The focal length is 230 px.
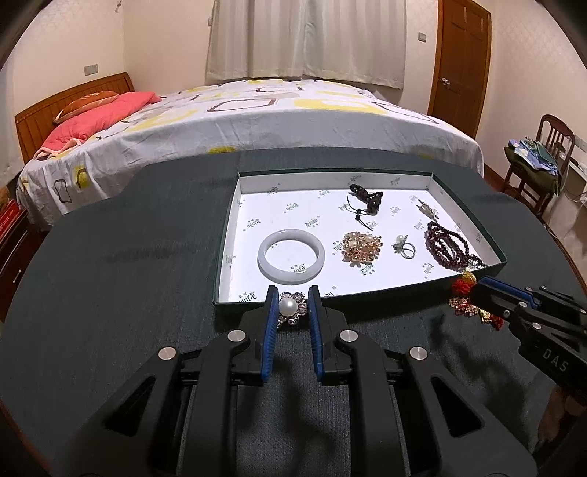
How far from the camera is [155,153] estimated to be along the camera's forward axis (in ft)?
1.688

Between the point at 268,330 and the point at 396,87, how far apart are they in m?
2.191

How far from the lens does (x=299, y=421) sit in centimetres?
12.3

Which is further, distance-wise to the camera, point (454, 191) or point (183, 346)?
point (454, 191)

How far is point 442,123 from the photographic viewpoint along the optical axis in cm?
62.7

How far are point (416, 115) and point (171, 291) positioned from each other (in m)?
0.827

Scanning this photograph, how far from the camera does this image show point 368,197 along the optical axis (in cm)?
31.2

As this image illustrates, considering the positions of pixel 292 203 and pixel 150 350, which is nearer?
pixel 150 350

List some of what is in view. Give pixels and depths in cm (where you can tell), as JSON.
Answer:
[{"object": "white bangle", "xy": [291, 255]}, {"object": "tray", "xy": [468, 220], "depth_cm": 25.9}, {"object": "pearl brooch", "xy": [290, 308], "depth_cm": 12.3}, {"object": "dark cloth", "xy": [128, 292], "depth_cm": 19.5}]

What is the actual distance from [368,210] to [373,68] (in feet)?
6.082

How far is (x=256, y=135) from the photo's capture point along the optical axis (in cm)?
52.0

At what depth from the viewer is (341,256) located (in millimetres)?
240

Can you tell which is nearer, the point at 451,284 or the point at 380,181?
the point at 451,284

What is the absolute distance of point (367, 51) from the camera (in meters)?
1.307

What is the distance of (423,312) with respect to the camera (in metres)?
0.186

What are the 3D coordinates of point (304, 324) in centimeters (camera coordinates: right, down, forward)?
(0.9, 7.4, 18.4)

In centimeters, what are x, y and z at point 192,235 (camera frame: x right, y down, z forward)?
(-12.6, -0.3, 26.4)

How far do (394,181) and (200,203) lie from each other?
307mm
